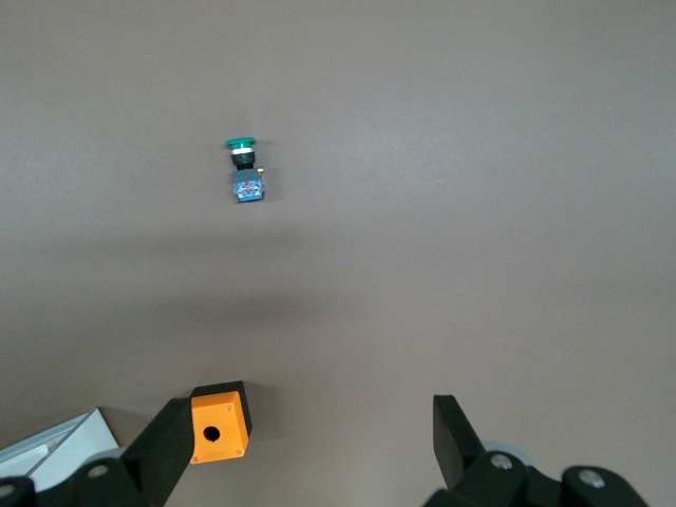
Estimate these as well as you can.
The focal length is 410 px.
Prompt: by how far is the green cap above or below the gripper axis in the wrist cam image
[cm]
Response: Up: 15.8 cm

Prompt: How much do the fingers need to go left or right to get in line with the green cap, in cm?
Response: Left: 10.5 cm

Prompt: how much further does the gripper need to advance to be level with the green cap
[cm]
Response: 35.9 cm

